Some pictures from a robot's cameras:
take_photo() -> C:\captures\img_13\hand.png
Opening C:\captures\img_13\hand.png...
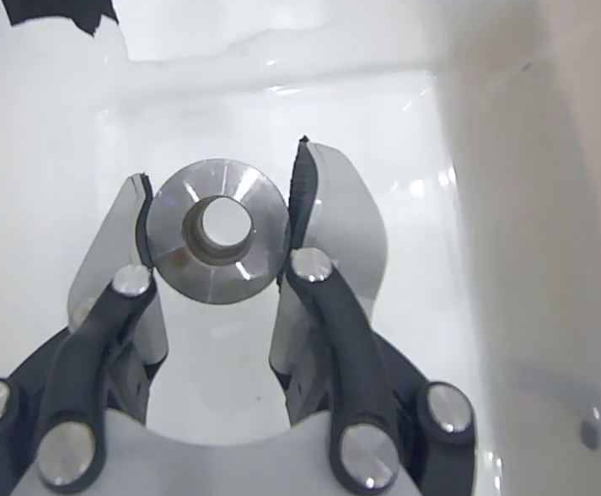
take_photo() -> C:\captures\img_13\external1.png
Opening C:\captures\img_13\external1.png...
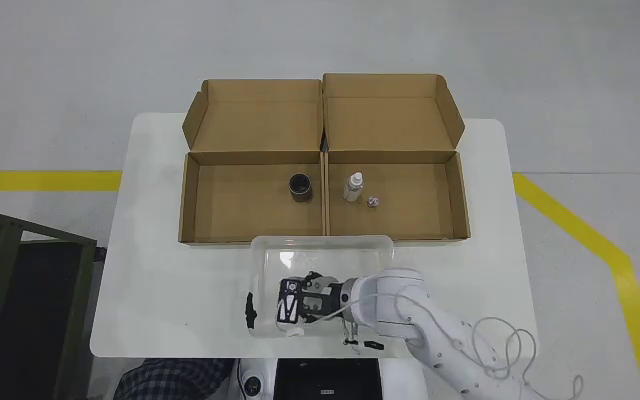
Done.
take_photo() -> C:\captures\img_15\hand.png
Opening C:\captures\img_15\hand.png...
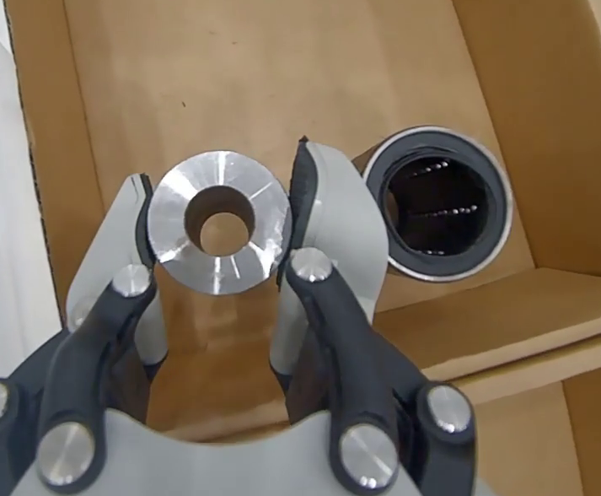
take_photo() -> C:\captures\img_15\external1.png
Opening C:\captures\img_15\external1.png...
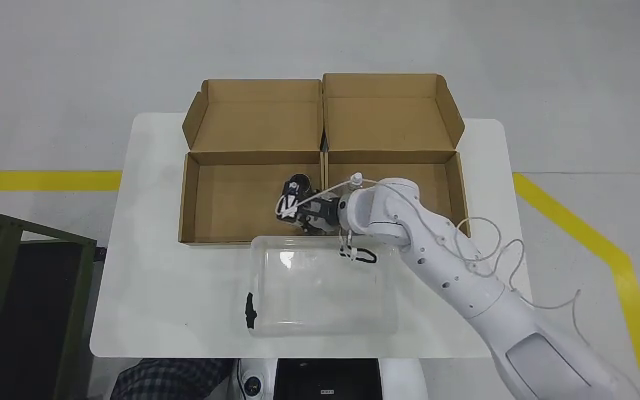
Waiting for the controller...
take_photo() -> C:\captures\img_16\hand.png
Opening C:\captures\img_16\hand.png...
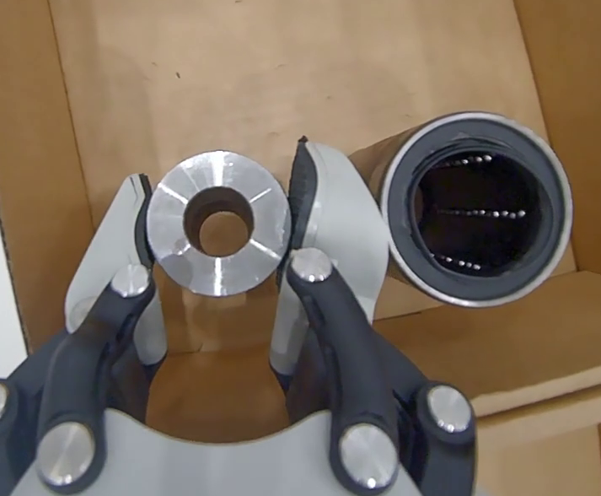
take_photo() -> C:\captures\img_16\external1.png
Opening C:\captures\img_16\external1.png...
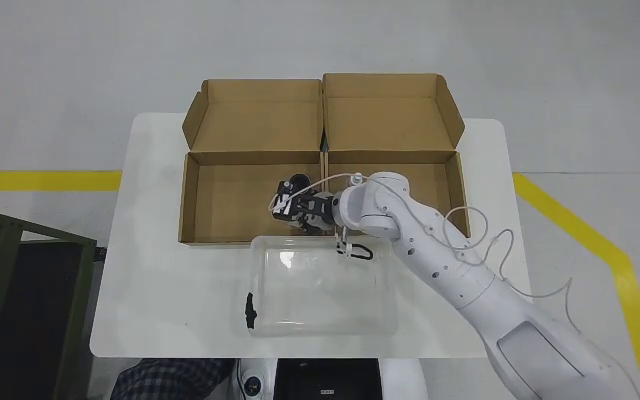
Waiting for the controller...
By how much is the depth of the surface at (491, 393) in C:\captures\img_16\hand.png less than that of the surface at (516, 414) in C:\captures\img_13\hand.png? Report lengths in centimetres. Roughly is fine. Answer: 7 cm
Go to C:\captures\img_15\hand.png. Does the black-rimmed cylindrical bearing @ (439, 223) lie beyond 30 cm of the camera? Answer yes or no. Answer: no
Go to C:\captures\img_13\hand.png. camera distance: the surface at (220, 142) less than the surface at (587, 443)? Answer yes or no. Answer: no
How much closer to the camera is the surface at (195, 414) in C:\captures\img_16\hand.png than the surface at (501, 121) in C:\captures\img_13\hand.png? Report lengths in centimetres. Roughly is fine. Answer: 2 cm
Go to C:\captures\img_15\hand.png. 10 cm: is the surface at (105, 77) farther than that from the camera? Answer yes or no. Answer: yes
